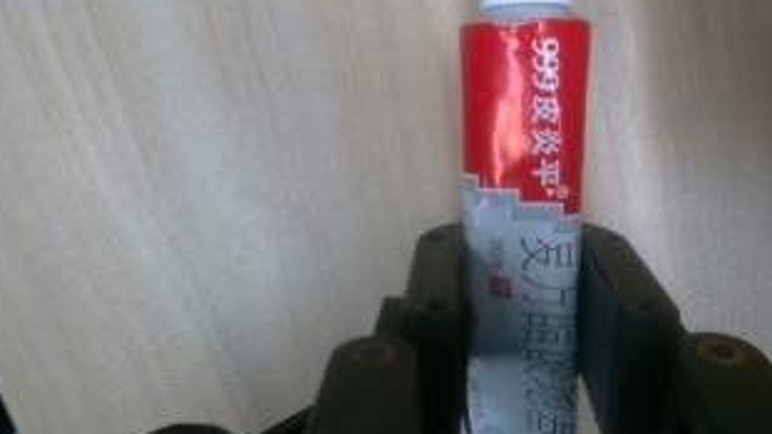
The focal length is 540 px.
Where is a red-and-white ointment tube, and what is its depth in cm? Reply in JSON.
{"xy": [525, 45], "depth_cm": 7.2}
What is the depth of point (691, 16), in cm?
10.3
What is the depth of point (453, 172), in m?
0.111
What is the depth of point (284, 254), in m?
0.116
